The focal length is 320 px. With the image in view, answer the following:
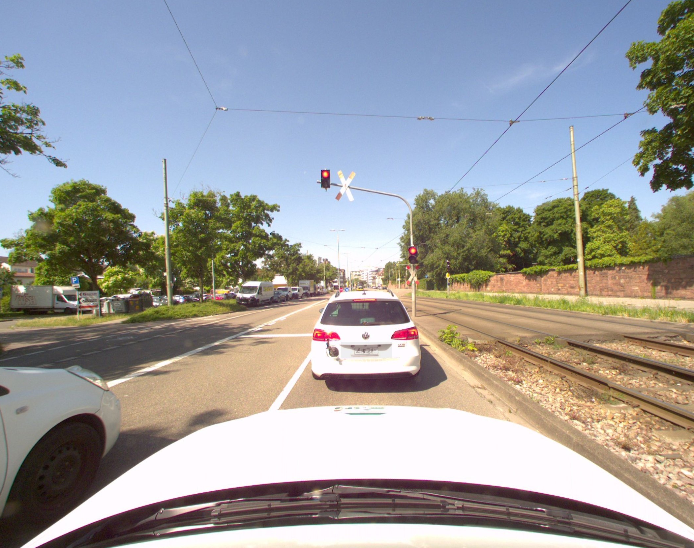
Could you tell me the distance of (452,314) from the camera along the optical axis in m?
13.7

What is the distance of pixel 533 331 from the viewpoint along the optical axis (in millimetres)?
8369

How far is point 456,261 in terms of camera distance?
50.0 meters

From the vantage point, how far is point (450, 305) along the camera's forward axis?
19.3 m

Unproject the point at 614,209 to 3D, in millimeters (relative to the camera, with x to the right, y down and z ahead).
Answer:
(55945, -13223, 65735)

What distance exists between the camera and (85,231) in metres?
22.2

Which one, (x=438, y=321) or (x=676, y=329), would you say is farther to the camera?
(x=438, y=321)

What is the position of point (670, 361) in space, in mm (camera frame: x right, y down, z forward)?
(5779, 1547, 5505)

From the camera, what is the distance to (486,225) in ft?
171

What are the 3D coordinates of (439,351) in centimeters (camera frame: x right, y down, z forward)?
(212, 177, 722)

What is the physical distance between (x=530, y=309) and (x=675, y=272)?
6894 millimetres

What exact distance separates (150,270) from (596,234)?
9125 centimetres

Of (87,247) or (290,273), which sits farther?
(290,273)

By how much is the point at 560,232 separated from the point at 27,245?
91.8 m

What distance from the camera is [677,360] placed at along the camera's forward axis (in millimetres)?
5510

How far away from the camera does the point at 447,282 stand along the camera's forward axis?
51699mm

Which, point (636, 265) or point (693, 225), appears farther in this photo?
point (693, 225)

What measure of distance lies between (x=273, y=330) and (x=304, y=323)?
81.7 inches

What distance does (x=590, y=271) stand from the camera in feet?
64.7

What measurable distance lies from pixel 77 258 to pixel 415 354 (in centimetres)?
2864

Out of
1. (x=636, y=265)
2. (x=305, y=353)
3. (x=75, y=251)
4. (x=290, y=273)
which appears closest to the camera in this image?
(x=305, y=353)

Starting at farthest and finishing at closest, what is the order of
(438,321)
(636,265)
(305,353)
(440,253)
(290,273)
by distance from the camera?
(290,273) → (440,253) → (636,265) → (438,321) → (305,353)

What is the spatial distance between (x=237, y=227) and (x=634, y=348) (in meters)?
32.3
